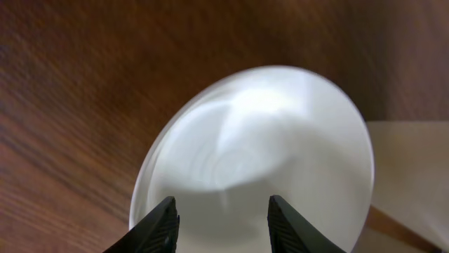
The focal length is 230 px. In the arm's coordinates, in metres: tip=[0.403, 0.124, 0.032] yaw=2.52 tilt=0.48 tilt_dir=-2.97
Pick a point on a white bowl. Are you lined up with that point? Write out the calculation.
White bowl: at (265, 138)
Spot straight below the gripper: (199, 175)
Error right in the image: about 0.043 m
Error up in the image: about 0.021 m
Image right, in the arm's axes = (cos(yaw), sin(yaw)) = (cos(2.52), sin(2.52)) = (-0.813, 0.582)
Image up, in the arm's axes = (-sin(yaw), cos(yaw)) = (-0.582, -0.813)
Move = error right * image right + error up * image up = 0.043 * (-0.813, 0.582) + 0.021 * (-0.582, -0.813) = (-0.047, 0.008) m
New position = tip + move = (0.403, 0.124) + (-0.047, 0.008) = (0.356, 0.132) m
Distance to move = sqrt((-0.047)^2 + 0.008^2) = 0.048 m
Lined up (within 0.02 m)? 0.048 >= 0.02, so no
